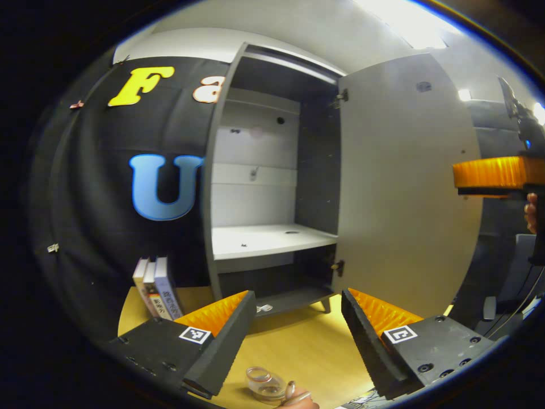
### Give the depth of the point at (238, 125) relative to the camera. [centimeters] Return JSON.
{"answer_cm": 59.9}

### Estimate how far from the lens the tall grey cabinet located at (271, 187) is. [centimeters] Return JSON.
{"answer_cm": 66.0}

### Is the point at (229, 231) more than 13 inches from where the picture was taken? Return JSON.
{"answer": true}

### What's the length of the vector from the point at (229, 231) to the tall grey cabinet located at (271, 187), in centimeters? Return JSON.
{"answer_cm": 23.8}

